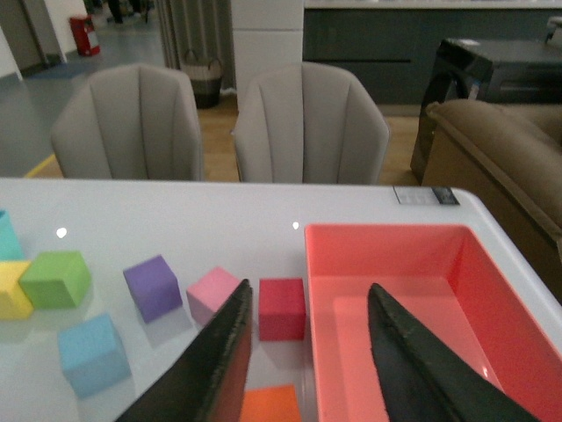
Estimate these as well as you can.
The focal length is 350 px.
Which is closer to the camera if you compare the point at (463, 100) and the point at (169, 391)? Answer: The point at (169, 391)
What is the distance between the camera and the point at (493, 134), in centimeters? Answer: 119.1 cm
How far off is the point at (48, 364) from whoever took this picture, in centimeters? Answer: 44.0 cm
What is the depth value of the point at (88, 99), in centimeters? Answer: 105.2 cm
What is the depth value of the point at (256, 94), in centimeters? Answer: 104.3 cm
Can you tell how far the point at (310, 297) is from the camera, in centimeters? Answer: 39.5 cm
